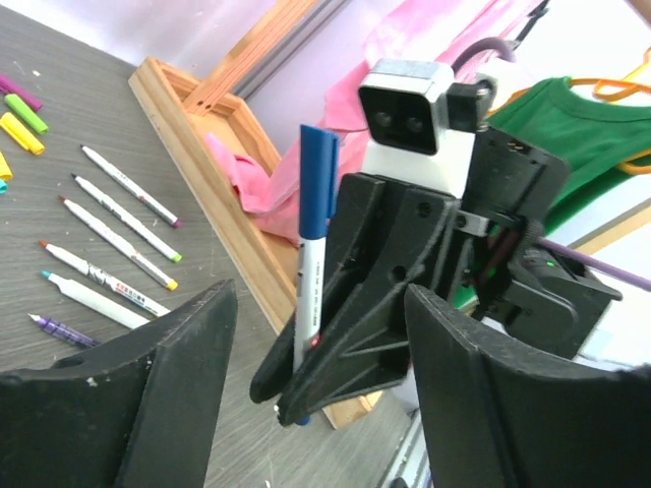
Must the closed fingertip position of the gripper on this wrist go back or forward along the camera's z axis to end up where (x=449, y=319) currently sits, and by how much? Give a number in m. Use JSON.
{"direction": "back", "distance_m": 0.045}

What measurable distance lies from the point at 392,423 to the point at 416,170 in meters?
0.516

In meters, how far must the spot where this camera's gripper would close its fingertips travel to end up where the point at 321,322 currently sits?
0.047

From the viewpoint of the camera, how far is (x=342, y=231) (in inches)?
8.00

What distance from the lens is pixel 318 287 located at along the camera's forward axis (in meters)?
0.162

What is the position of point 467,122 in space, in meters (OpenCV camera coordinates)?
(0.067, -0.058, 0.188)

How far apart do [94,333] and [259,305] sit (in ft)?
0.734

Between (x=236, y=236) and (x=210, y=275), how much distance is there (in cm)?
7.1

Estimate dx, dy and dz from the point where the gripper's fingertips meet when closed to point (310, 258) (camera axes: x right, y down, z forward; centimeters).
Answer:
(-0.4, -1.2, 0.5)

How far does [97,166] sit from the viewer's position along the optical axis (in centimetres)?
43.0

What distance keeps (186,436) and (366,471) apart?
469 millimetres

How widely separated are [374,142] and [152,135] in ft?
1.425

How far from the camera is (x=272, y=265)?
0.507 meters

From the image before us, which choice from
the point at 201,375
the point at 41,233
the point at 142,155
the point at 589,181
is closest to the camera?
the point at 201,375

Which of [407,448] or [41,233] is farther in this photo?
[407,448]

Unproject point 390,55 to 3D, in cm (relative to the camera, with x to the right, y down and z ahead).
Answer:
(5.2, -15.6, 32.4)

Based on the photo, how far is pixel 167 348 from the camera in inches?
3.33

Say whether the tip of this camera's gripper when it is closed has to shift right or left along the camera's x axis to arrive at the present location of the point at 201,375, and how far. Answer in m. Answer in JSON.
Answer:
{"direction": "left", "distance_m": 0.032}

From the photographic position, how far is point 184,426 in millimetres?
94

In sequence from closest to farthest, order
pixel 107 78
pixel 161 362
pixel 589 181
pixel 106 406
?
1. pixel 106 406
2. pixel 161 362
3. pixel 589 181
4. pixel 107 78

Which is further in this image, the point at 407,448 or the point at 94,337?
the point at 407,448

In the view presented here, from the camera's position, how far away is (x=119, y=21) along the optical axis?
578mm

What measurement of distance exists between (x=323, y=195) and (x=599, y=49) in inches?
27.59

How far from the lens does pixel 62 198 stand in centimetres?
36.9

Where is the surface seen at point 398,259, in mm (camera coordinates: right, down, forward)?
(33, 6, 183)

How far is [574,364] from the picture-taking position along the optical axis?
0.077m

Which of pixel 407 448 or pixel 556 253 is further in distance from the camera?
pixel 407 448
